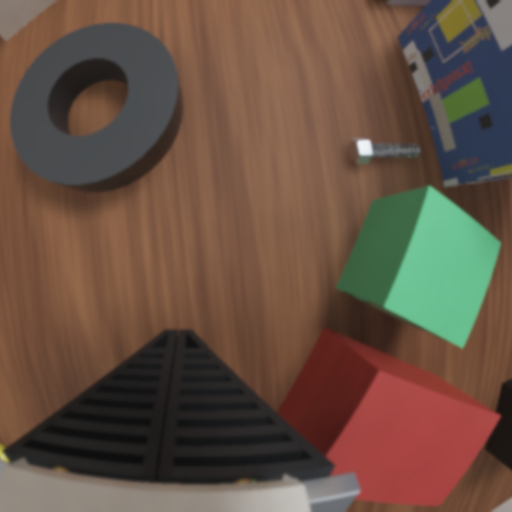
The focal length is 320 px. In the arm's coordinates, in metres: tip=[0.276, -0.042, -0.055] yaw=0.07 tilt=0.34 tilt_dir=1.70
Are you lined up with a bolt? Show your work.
Bolt: pixel (366, 150)
Where the gripper would land: (181, 339)
Gap right in the picture ≈ 0.072 m
Gap up in the picture ≈ 0.072 m
Picture right, in the arm's axes = (cos(yaw), sin(yaw)) = (cos(0.07), sin(0.07)) = (0.998, 0.070)
Picture up, in the arm's axes = (-sin(yaw), cos(yaw)) = (-0.070, 0.998)
Move = gap right × picture right + gap up × picture up = 0.072 × (0.998, 0.070) + 0.072 × (-0.070, 0.998) = (0.067, 0.077) m
Goal = tip + move = (0.276, -0.042) + (0.067, 0.077) = (0.343, 0.035) m
Length of the move = √(0.067² + 0.077²) = 0.102 m
Lined up (within 0.02 m)? 0.102 ≥ 0.02, so no
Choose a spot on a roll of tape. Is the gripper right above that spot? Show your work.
Roll of tape: pixel (125, 135)
Where the gripper would land: (181, 339)
Gap right in the picture ≈ -0.016 m
Gap up in the picture ≈ 0.073 m
Picture right, in the arm's axes = (cos(yaw), sin(yaw)) = (cos(0.07), sin(0.07)) = (0.998, 0.070)
Picture up, in the arm's axes = (-sin(yaw), cos(yaw)) = (-0.070, 0.998)
Move = gap right × picture right + gap up × picture up = -0.016 × (0.998, 0.070) + 0.073 × (-0.070, 0.998) = (-0.021, 0.072) m
Goal = tip + move = (0.276, -0.042) + (-0.021, 0.072) = (0.255, 0.030) m
Length of the move = √((-0.021)² + 0.072²) = 0.075 m
Lined up (within 0.02 m)? 0.075 ≥ 0.02, so no
